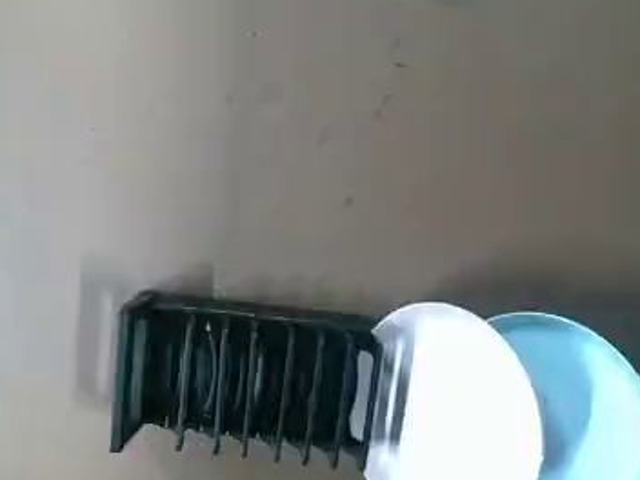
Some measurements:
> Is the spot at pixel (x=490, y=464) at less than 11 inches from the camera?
Nope
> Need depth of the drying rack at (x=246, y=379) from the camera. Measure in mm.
585 millimetres
